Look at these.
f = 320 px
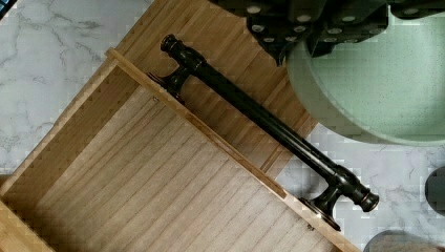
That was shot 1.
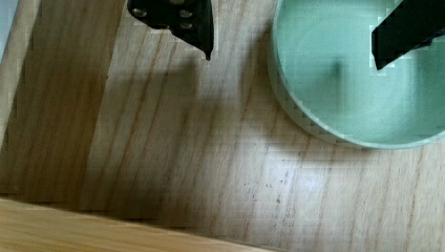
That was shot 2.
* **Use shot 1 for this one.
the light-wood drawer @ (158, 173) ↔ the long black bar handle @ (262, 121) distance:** 16.1 cm
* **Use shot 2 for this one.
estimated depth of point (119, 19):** 21.5 cm
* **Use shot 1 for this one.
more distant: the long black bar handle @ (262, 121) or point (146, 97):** point (146, 97)
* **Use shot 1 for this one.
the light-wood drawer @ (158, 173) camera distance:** 43.5 cm
